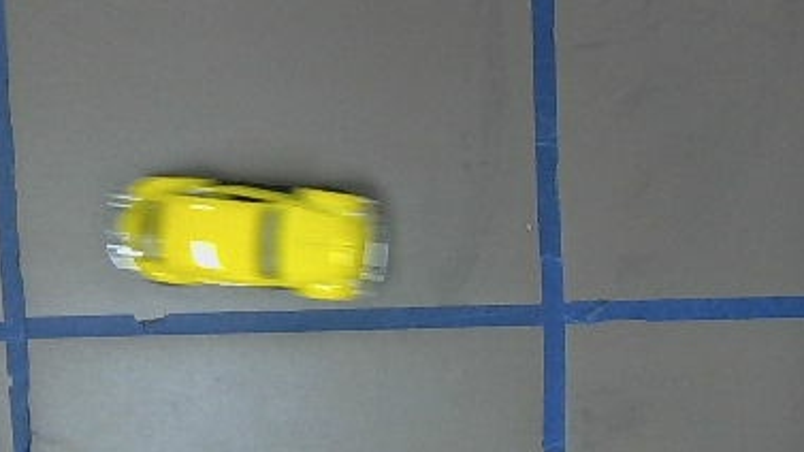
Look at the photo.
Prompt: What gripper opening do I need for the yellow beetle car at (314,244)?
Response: approximately 4.4cm

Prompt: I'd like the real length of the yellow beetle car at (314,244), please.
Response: approximately 11.9cm

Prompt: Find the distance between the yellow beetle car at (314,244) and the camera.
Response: approximately 43.7cm

